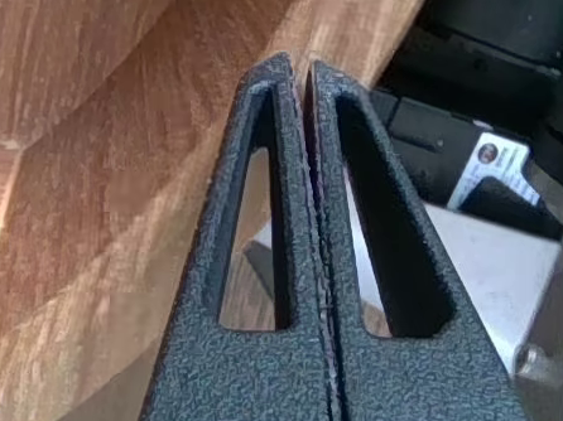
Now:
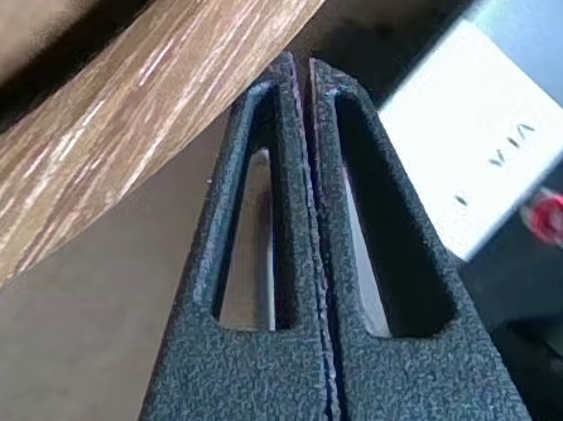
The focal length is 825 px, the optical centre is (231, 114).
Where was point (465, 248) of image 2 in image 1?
out of view
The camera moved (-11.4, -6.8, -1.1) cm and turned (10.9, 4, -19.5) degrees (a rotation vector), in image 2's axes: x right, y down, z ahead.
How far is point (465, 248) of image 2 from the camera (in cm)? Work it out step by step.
Same point in image 1: out of view, so can't triangulate
Depth ≈ 46.0 cm
